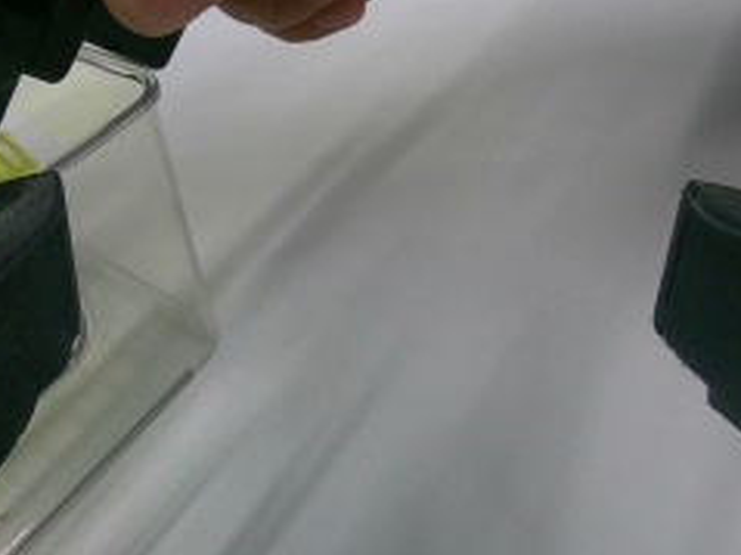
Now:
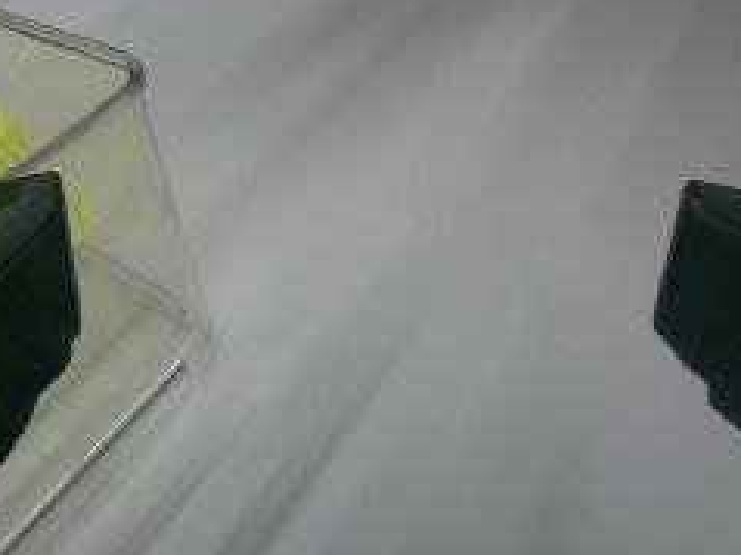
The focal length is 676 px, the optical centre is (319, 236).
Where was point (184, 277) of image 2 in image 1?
[192, 284]
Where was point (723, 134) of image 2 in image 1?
[716, 147]
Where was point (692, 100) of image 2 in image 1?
[686, 114]
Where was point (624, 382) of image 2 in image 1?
[620, 389]
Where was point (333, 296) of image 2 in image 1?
[335, 303]
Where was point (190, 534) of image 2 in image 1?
[197, 535]
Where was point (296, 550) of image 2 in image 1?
[300, 550]
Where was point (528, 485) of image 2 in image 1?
[526, 488]
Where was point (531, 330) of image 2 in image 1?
[529, 337]
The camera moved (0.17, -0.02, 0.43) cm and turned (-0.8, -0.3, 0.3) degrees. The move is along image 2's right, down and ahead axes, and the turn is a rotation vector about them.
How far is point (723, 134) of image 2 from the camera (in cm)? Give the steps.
Same point in image 1: (716, 147)
Lens distortion: small
Without the rotation = (716, 147) rotated by (0.8, 0.3, -0.3) degrees = (721, 135)
Disparity in x = 721 − 723 = -2 px, too small to triangulate
Depth ≈ 21.3 cm
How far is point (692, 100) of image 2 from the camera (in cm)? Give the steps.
Same point in image 1: (686, 114)
Lens distortion: small
Without the rotation = (686, 114) rotated by (0.8, 0.3, -0.3) degrees = (691, 102)
Disparity in y = 102 − 100 = 2 px, too small to triangulate
Depth ≈ 22.7 cm
